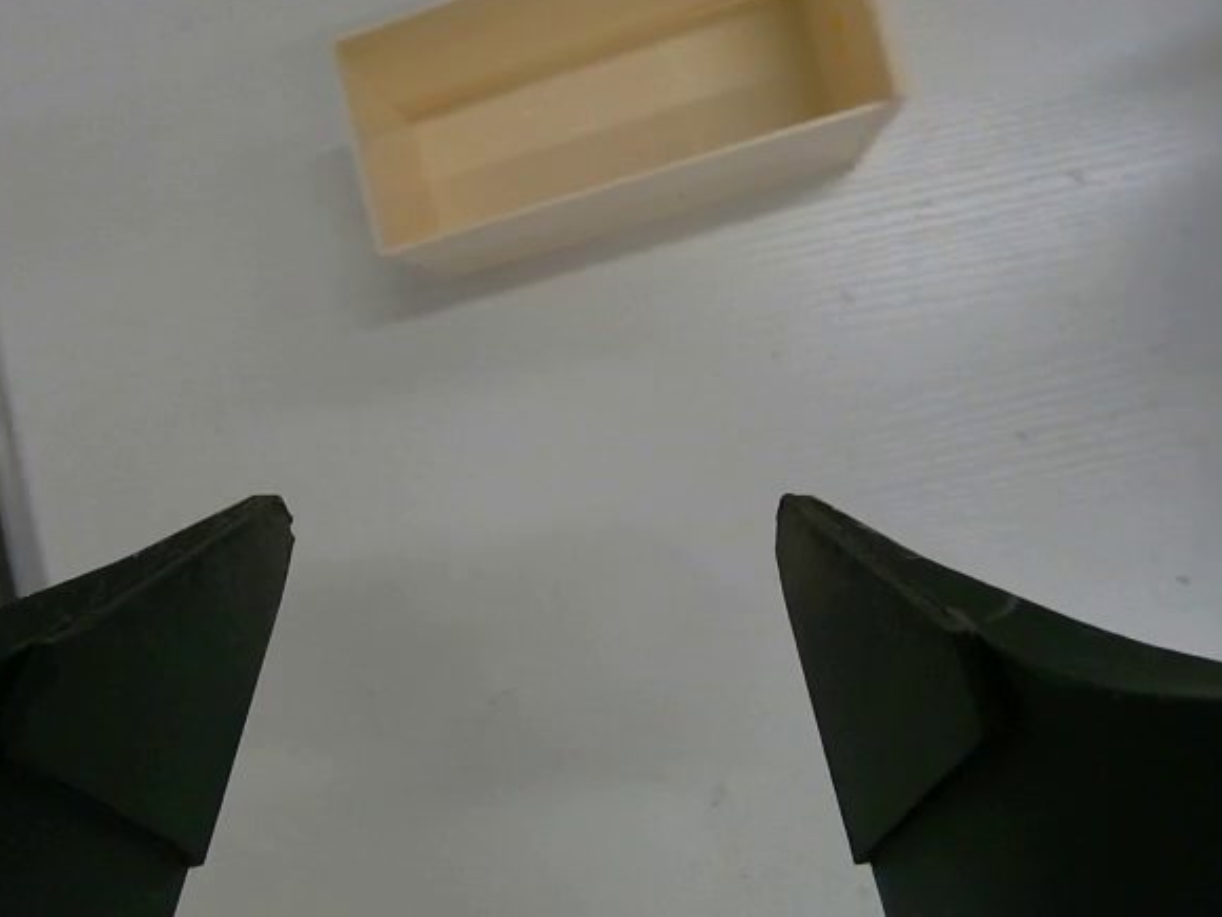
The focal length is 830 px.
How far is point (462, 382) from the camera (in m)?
0.338
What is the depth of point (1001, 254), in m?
0.298
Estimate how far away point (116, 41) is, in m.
0.364
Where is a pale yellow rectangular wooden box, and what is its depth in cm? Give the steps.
Position in the image: (637, 190)
Edge pixels: (357, 157), (876, 12)
Span in pixels = √((876 − 357)² + (157 − 12)²) = 539 px
Real span ≈ 16.6 cm
Distance from the camera = focal length × real span ÷ span in pixels = 830 × 16.6 ÷ 539 = 25.6 cm
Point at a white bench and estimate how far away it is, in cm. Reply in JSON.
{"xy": [574, 433], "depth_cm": 33.0}
